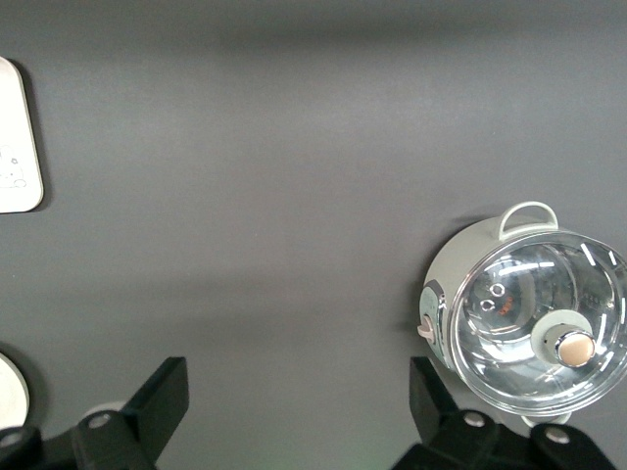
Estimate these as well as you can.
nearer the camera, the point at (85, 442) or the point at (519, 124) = the point at (85, 442)
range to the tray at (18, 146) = 553 mm
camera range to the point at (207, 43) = 531 mm
